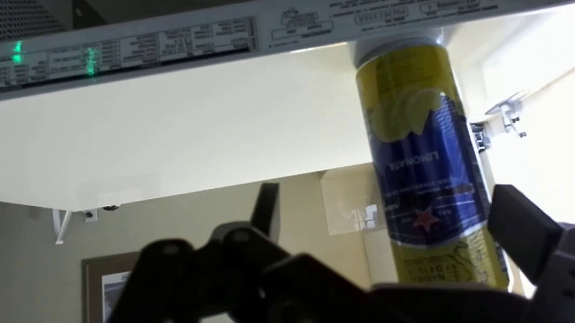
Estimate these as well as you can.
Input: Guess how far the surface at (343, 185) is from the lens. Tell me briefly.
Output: 251.9 cm from the camera.
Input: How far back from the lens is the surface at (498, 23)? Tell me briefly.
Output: 21.3 cm or so.
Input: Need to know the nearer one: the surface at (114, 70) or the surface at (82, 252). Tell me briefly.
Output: The surface at (114, 70), it seems.
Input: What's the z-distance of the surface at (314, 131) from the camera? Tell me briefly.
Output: The camera is 36.0 cm from the surface at (314, 131).
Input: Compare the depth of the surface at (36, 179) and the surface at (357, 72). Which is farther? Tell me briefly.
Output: The surface at (36, 179), it's more distant.
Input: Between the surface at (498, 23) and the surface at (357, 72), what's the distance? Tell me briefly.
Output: Roughly 8.3 cm.
